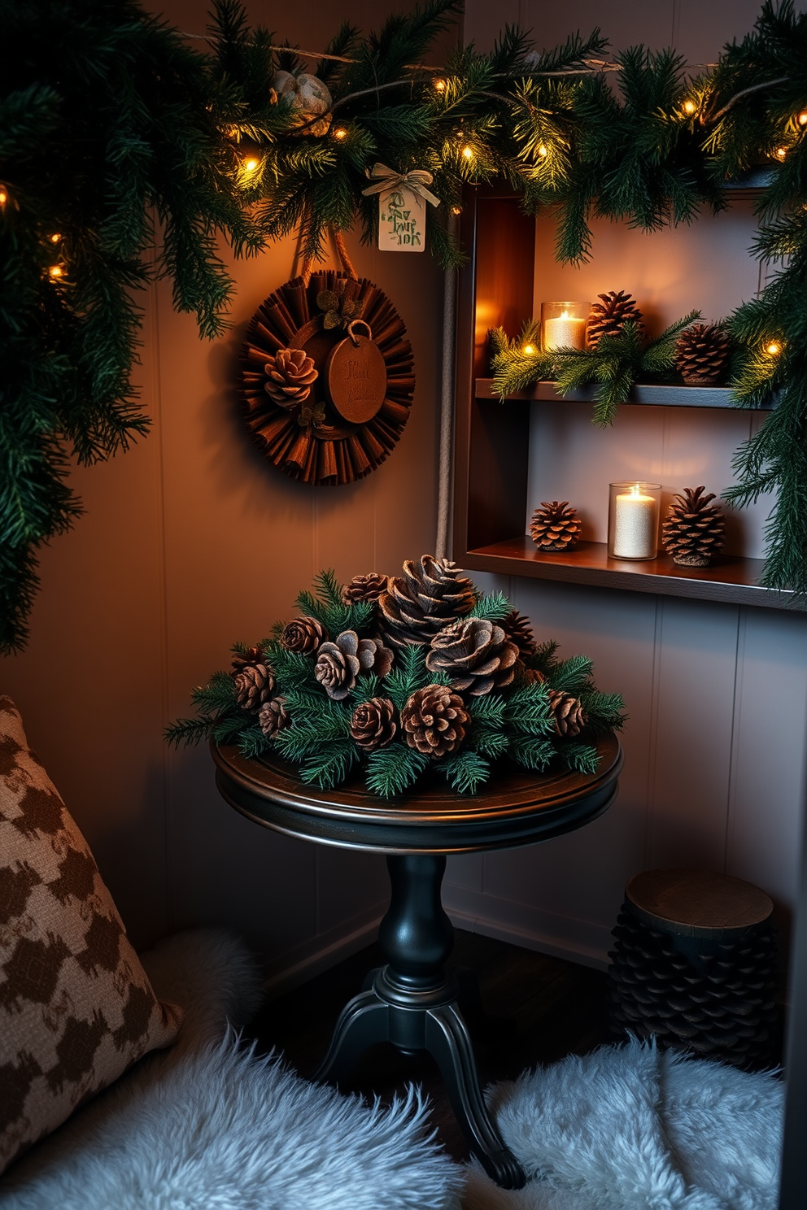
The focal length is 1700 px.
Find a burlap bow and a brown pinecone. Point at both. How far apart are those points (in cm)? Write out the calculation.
Burlap bow: pixel (399, 181), depth ≈ 198.9 cm
Brown pinecone: pixel (424, 602), depth ≈ 190.7 cm
Gap across the image ≈ 49.3 cm
Depth gap = 198.9 - 190.7 = 8.2 cm
Distance = √(gap across the image² + depth gap²) = √(49.3² + 8.2²) = 50.0 cm
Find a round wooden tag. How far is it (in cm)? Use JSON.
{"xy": [357, 377], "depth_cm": 223.7}
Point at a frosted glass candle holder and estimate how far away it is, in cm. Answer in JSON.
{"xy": [633, 520], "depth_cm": 225.2}
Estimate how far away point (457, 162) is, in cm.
202.7
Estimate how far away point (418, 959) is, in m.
1.956
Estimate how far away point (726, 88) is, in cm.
189.1
